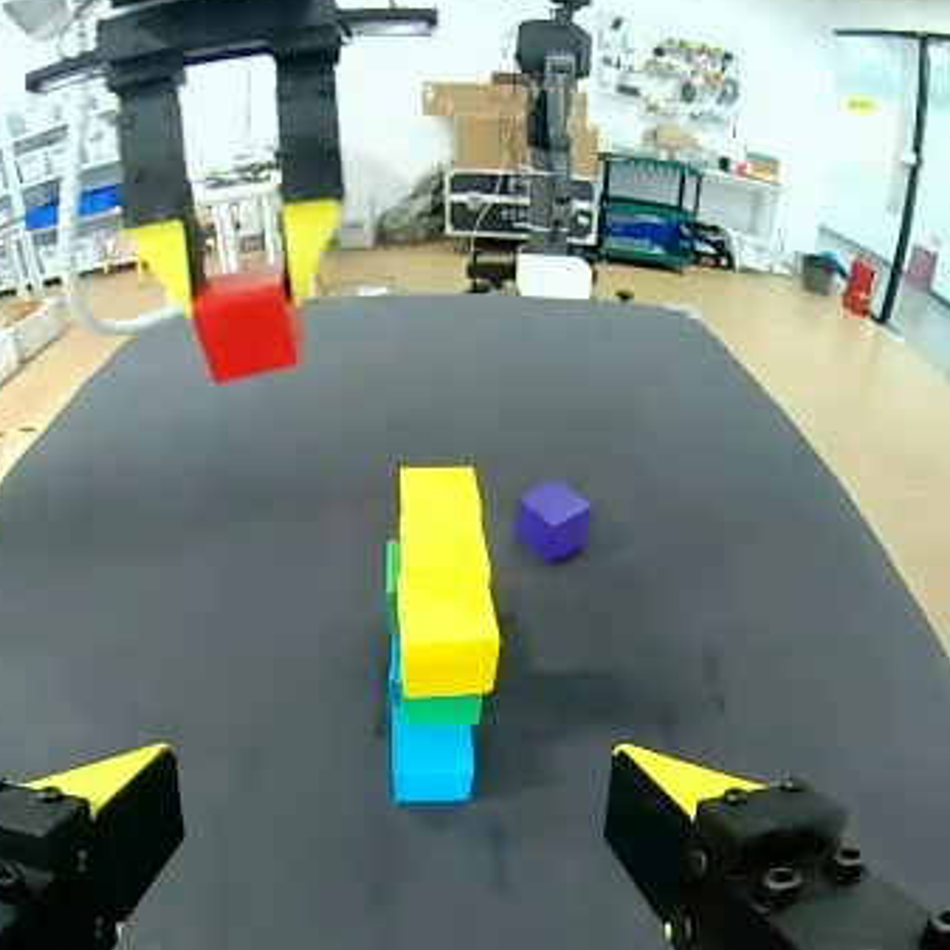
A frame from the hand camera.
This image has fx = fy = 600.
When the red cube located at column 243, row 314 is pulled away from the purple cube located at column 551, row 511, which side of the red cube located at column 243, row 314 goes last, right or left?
Right.
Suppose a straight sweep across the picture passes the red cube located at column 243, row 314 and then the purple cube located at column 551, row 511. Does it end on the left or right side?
Right.
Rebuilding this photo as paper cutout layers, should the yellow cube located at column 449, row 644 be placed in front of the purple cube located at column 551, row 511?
Yes.
